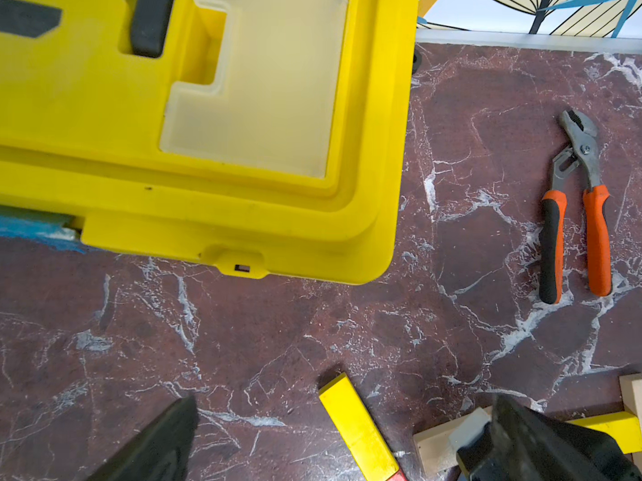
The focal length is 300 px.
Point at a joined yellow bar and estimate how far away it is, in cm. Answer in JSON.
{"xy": [348, 412], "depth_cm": 27.3}
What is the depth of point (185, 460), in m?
0.090
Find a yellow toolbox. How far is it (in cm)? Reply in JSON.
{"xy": [65, 119], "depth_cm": 12.0}
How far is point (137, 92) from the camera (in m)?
0.124
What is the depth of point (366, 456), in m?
0.270
